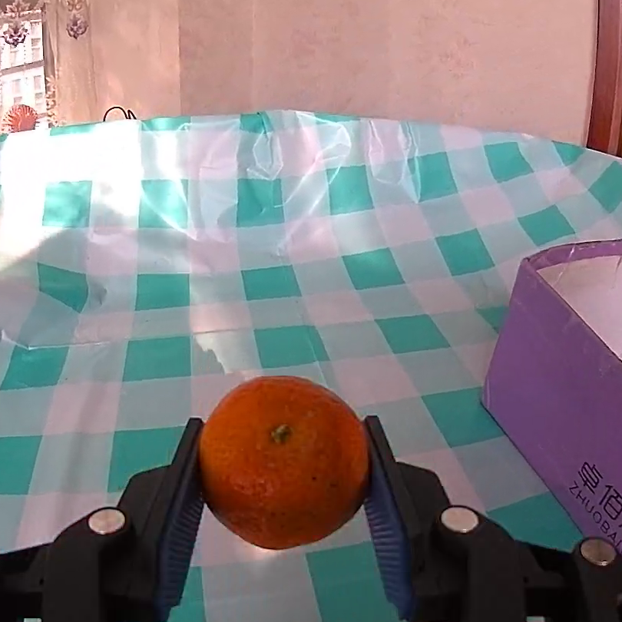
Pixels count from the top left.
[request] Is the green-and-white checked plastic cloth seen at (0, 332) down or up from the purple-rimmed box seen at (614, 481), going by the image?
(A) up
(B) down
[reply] A
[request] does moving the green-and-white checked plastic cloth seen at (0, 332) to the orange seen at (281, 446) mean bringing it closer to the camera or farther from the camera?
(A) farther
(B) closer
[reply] B
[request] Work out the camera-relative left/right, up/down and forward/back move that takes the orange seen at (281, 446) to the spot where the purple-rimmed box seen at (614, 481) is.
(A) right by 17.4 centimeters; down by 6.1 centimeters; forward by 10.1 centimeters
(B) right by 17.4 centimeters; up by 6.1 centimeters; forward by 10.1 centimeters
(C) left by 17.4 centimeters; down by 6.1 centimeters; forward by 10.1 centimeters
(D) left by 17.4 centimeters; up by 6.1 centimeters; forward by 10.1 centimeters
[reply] A
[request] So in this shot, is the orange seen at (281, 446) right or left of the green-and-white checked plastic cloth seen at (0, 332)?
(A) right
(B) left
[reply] A
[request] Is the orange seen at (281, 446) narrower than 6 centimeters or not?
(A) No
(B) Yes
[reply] B
